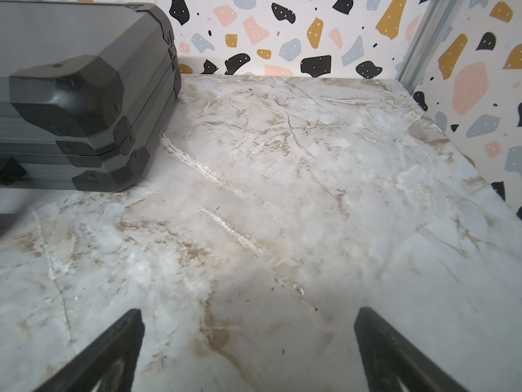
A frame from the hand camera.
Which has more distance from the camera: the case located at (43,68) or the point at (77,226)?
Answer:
the point at (77,226)
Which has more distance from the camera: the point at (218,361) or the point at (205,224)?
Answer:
the point at (205,224)
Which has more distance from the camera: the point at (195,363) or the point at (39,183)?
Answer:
the point at (39,183)
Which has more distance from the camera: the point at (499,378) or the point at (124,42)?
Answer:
the point at (124,42)
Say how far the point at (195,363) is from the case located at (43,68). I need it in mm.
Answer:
210 millimeters
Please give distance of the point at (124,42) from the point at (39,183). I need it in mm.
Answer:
141 millimeters
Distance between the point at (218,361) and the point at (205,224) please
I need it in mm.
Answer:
94 millimeters
